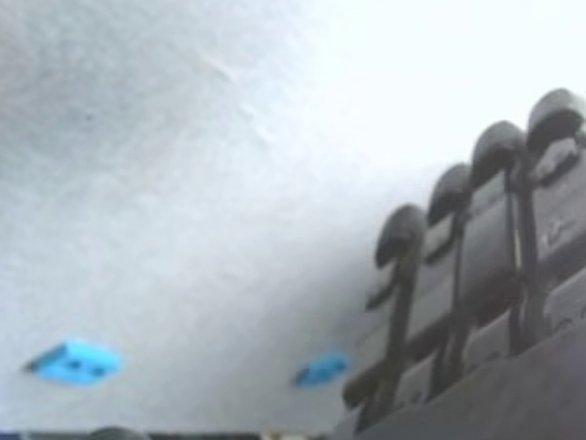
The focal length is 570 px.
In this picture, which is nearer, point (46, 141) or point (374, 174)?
point (46, 141)

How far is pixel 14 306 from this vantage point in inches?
11.89

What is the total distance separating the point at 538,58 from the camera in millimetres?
298

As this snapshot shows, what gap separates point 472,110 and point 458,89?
0.077 ft

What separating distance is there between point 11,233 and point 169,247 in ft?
0.231

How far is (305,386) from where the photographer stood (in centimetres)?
56.9

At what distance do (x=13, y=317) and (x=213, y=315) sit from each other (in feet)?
0.372

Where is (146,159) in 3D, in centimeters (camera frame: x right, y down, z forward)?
(-5.8, -2.3, 25.7)

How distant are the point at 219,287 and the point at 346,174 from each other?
0.107 metres

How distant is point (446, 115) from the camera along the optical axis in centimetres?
30.6

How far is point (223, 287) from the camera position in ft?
1.181

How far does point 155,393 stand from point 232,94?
27.9 cm

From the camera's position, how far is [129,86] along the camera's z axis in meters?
0.228

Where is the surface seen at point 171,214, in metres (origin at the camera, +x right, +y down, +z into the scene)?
(-0.056, -0.001, 0.290)

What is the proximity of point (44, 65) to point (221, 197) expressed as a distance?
0.101 metres

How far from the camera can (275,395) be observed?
1.827 feet

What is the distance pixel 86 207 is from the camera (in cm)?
26.8

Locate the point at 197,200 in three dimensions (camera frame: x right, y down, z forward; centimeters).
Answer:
(-4.4, -0.8, 28.8)

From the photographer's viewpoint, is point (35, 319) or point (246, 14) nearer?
point (246, 14)

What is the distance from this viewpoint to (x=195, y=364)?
430mm
